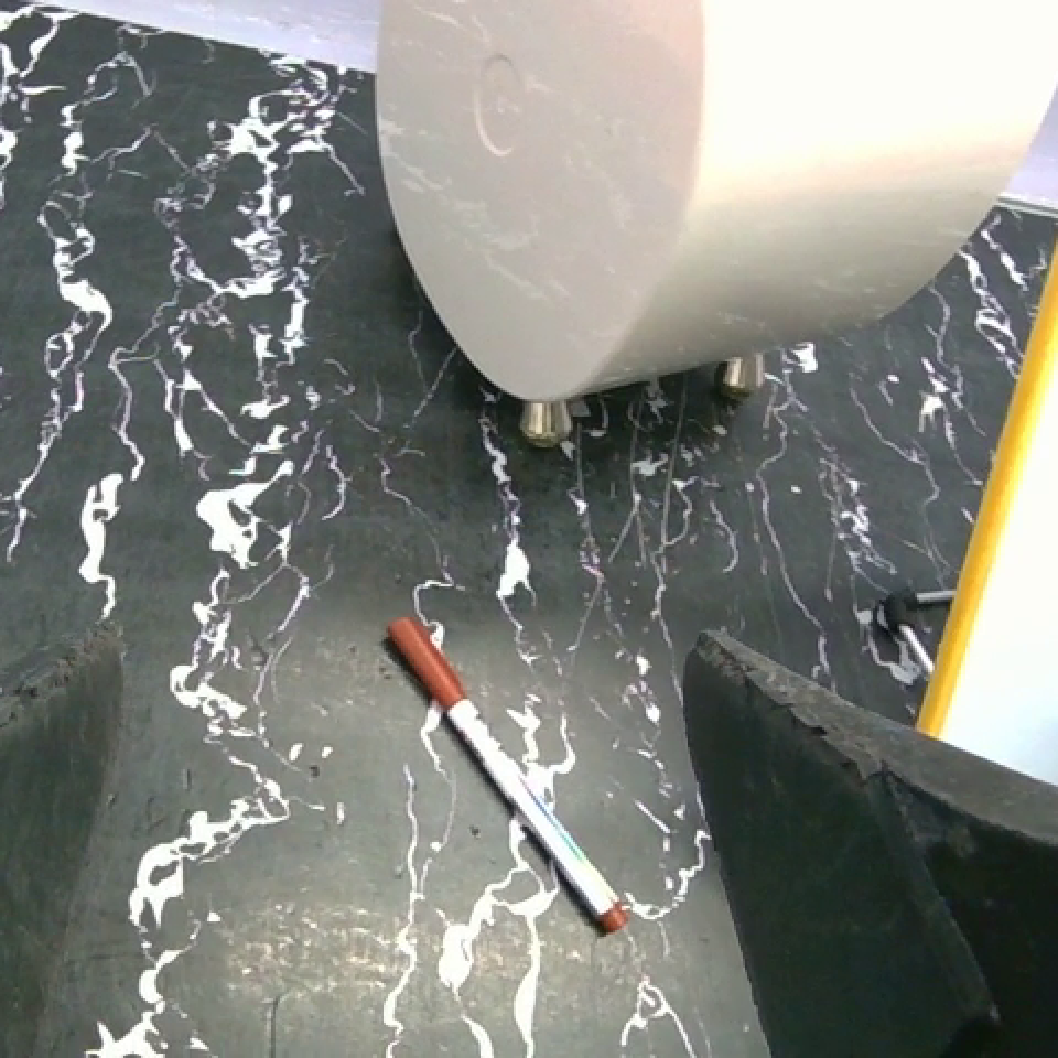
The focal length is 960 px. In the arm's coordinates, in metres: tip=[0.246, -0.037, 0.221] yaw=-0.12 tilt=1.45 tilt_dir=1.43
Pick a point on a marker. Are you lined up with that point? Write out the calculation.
Marker: at (408, 633)
Where the gripper would land if lowered vertically: (265, 921)
Error right in the picture ≈ 0.046 m
Error up in the picture ≈ 0.110 m
Picture right, in the arm's axes = (cos(yaw), sin(yaw)) = (cos(-0.12), sin(-0.12)) = (0.993, -0.120)
Picture up, in the arm's axes = (-sin(yaw), cos(yaw)) = (0.120, 0.993)
Move = error right × picture right + error up × picture up = 0.046 × (0.993, -0.120) + 0.110 × (0.120, 0.993) = (0.059, 0.104) m
Target = tip + move = (0.246, -0.037) + (0.059, 0.104) = (0.305, 0.067) m
Length of the move = √(0.059² + 0.104²) = 0.120 m
Lined up (within 0.02 m)? 0.120 ≥ 0.02, so no
